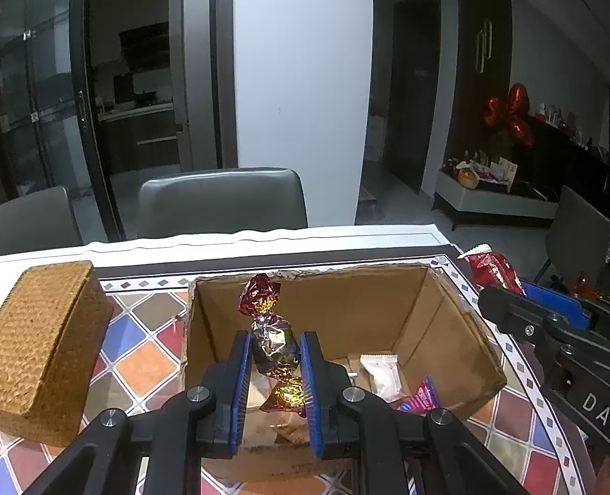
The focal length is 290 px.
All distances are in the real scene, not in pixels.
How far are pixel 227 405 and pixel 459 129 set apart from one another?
2622mm

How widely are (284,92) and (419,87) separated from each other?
2051 mm

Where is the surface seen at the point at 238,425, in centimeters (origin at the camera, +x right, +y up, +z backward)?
(-1.8, -5.0, -6.9)

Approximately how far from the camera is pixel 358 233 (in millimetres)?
611

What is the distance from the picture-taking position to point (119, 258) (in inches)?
19.29

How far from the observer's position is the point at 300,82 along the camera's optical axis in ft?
3.563

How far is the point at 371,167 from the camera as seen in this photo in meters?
3.310

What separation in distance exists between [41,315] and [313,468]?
351 mm

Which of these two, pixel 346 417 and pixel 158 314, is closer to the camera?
pixel 346 417

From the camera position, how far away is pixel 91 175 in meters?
1.160

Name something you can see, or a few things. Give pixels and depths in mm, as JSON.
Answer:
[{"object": "open cardboard box", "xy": [448, 322], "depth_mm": 246}, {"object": "pink wrapper", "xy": [419, 398], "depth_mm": 252}, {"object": "patterned tablecloth", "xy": [147, 365], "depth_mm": 309}, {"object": "woven lidded basket", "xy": [38, 351], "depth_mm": 199}, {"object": "foil-wrapped candy", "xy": [276, 341], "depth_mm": 108}, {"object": "white packet", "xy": [382, 372], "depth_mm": 290}]

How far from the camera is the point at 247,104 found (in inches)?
43.22

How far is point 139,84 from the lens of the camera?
8.549 ft

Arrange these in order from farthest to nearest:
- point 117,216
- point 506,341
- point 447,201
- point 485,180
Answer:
point 447,201 → point 485,180 → point 117,216 → point 506,341

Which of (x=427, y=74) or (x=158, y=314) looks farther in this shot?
(x=427, y=74)

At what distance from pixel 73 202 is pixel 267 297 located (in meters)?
1.726

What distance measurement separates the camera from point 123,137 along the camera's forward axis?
2.614 meters

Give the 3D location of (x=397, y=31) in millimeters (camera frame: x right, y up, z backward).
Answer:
(1110, 2436, -2489)
